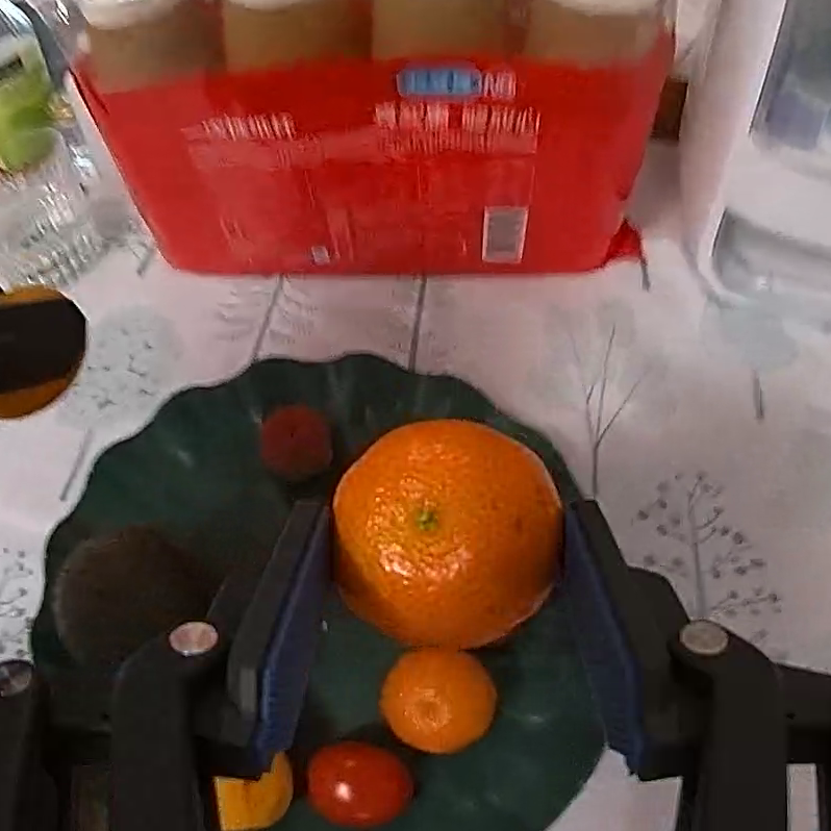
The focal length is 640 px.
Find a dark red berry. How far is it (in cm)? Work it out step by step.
Location: (296, 442)
Endpoints: (296, 404), (296, 483)
Size in pixels = 483 - 404 = 79 px
Actual size ≈ 3.4 cm
Distance from the camera = focal length * actual size / size in pixels = 640 * 3.4 / 79 = 27.5 cm
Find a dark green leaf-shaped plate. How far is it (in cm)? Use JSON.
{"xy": [153, 457], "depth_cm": 26.8}
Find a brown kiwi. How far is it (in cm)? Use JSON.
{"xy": [127, 587], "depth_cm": 19.2}
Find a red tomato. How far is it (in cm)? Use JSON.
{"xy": [358, 782], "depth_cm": 17.8}
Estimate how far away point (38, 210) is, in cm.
34.6
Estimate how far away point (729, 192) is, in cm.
28.6
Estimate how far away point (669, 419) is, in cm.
30.4
